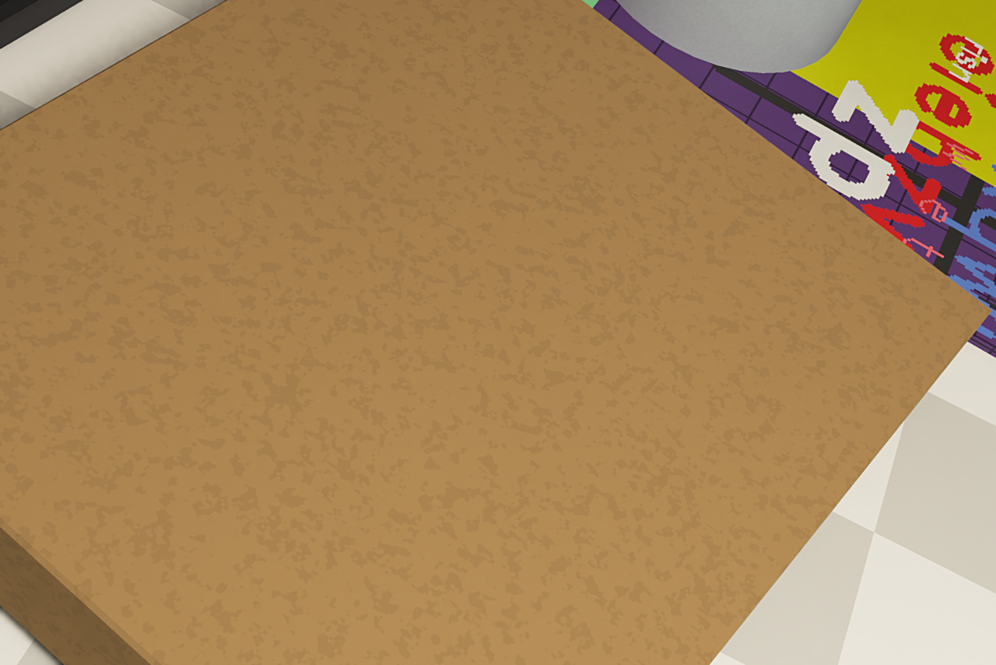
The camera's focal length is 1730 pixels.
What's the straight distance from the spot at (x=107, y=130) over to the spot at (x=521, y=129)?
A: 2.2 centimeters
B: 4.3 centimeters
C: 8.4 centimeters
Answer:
C
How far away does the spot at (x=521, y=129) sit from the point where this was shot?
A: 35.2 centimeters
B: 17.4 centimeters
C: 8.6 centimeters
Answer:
A
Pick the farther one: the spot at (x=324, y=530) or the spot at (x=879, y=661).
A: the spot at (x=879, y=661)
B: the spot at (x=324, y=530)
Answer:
A
